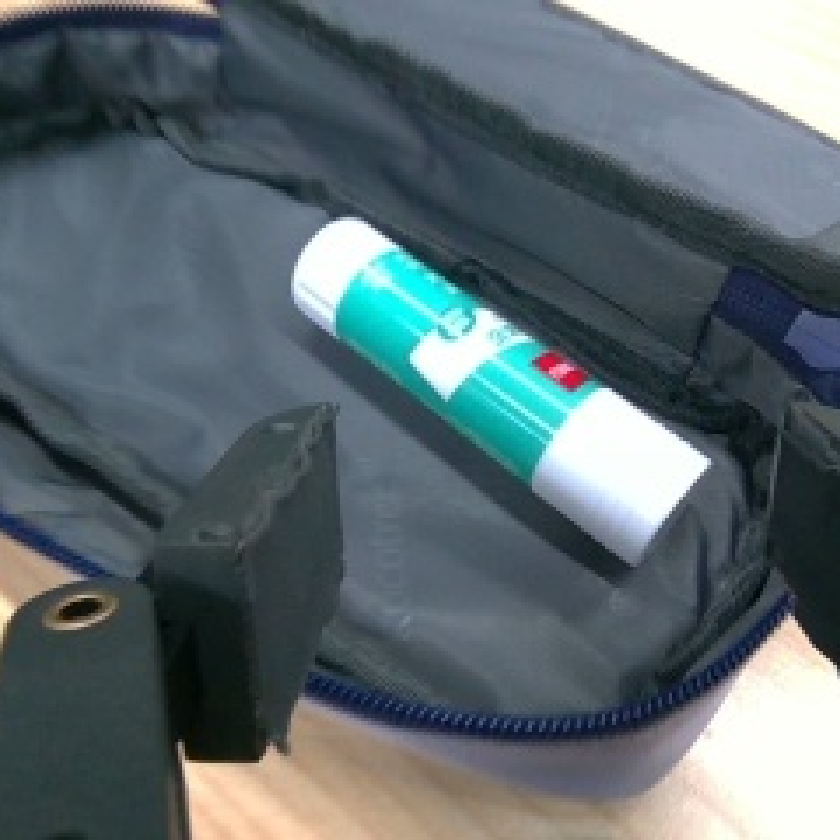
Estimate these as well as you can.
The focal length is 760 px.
Operator: The green-and-white glue stick — how wide is it in reality?
(A) 0.042m
(B) 0.024m
(C) 0.014m
(D) 0.008m
Robot: (B)
Operator: distance camera the green-and-white glue stick
(A) 0.314m
(B) 0.147m
Robot: (B)
